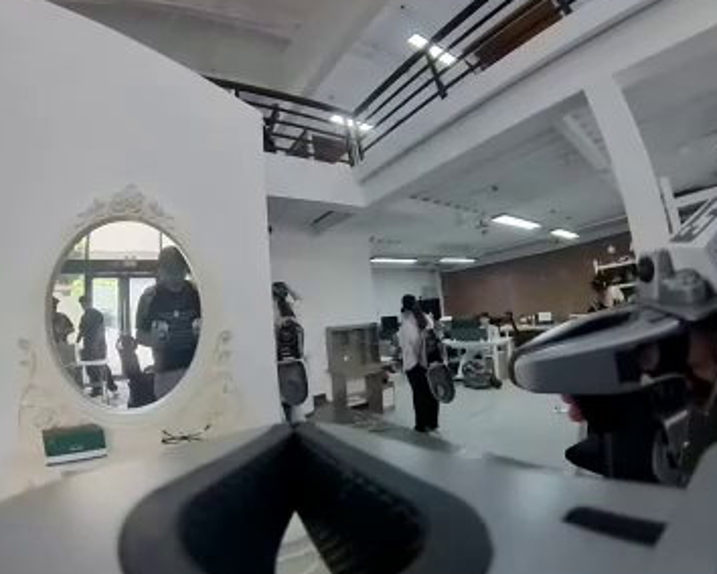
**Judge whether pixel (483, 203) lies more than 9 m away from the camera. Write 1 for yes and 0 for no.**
0

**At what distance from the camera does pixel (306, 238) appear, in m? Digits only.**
4.09

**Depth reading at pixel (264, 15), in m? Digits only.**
3.59

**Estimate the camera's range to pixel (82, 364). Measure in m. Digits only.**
0.62

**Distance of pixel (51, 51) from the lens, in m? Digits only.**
0.56

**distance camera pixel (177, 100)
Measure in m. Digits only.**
0.87

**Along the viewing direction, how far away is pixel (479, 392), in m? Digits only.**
4.89

